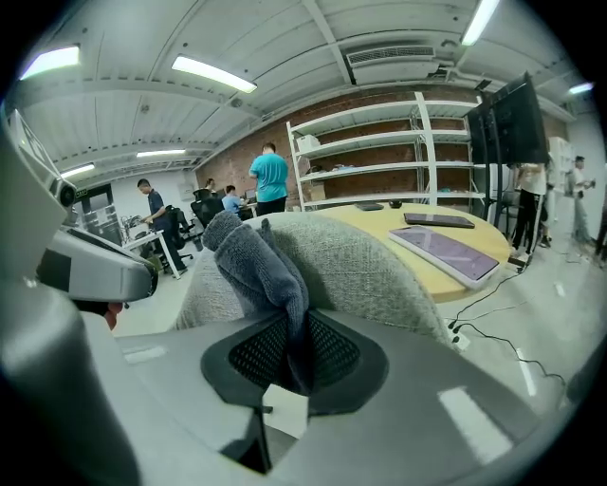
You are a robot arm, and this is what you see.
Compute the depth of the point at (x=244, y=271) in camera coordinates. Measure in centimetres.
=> 9.9 cm.
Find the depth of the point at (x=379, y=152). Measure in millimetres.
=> 2025 mm.
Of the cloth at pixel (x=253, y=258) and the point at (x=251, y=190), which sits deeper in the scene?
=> The point at (x=251, y=190).
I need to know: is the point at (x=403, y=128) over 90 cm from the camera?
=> Yes.
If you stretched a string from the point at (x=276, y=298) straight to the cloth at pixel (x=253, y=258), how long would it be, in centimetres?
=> 3.2 cm.
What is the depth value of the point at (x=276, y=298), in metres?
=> 0.093 m.
